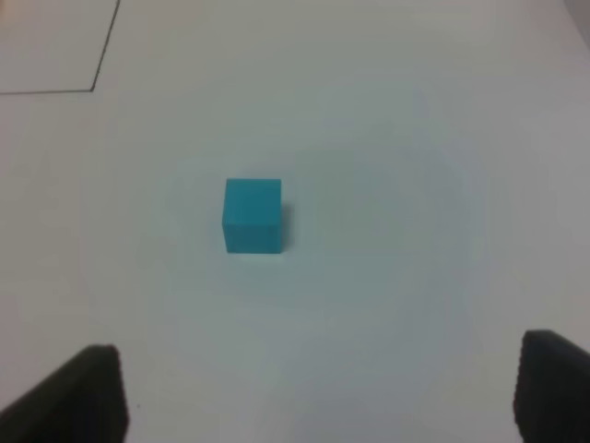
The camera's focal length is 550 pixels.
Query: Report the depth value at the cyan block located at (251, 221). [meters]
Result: 0.355 m
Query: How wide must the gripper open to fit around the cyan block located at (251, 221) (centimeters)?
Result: 3.7 cm
